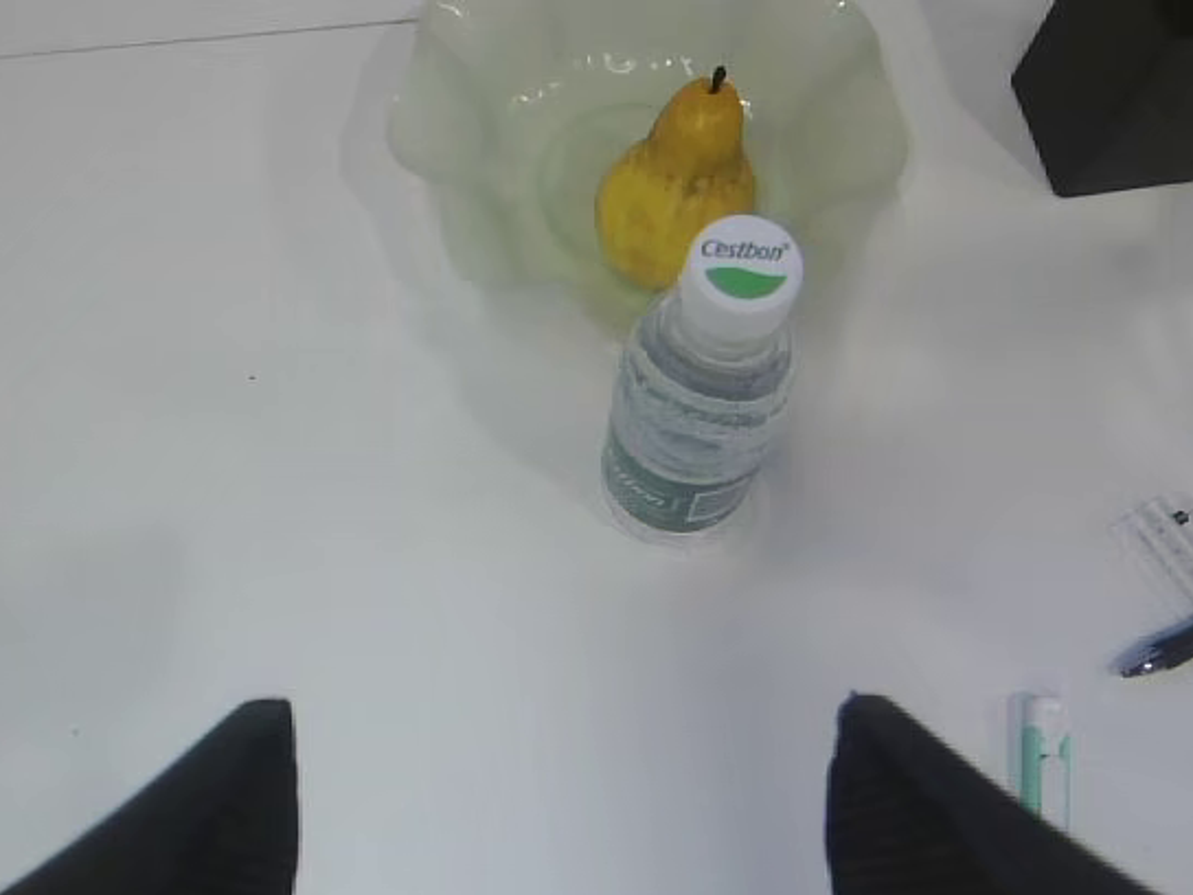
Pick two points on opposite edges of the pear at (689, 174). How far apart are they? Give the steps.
Real size ≈ 7.7 cm
Edges: (603, 253), (745, 123)
Size in pixels = √((745 - 603)² + (253 - 123)²) = 193 px
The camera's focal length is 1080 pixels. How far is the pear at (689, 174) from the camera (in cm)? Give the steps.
Depth = focal length · real size / size in pixels = 1080 · 7.7 / 193 = 43.1 cm
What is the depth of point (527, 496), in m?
0.46
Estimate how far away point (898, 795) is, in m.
0.10
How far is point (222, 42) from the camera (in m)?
0.54
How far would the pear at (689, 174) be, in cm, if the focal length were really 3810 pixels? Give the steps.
Depth = focal length · real size / size in pixels = 3810 · 7.7 / 193 = 152.0 cm
